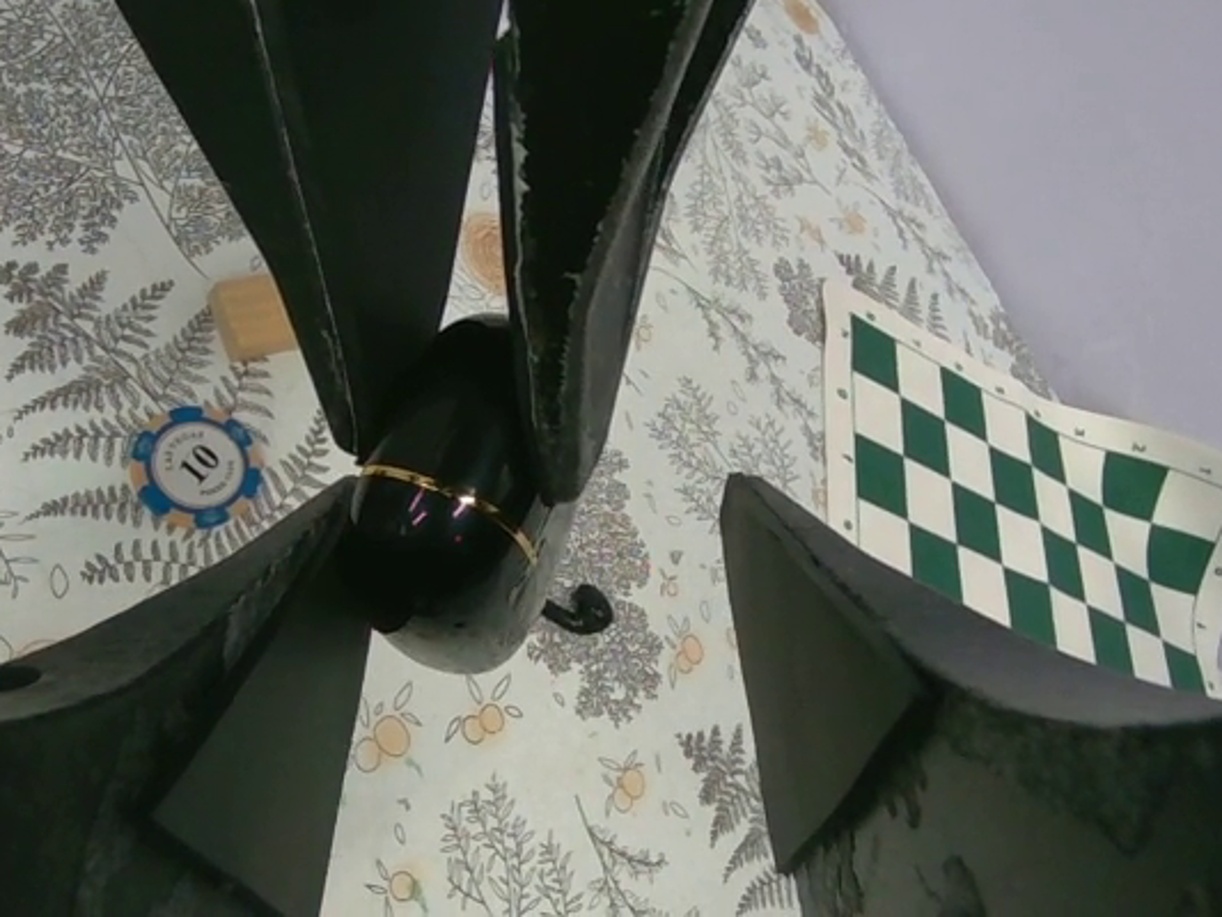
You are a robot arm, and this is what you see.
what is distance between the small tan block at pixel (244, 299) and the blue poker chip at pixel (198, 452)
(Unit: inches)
Close to 2.1 in.

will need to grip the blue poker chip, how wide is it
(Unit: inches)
1.6 in wide.

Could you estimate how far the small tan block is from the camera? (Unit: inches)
Around 13.0 in.

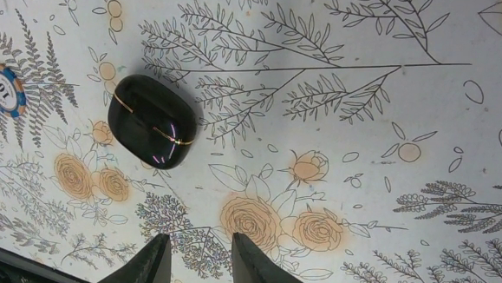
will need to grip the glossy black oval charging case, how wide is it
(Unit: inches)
2.0 in wide.

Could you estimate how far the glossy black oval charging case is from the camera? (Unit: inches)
Around 7.9 in.

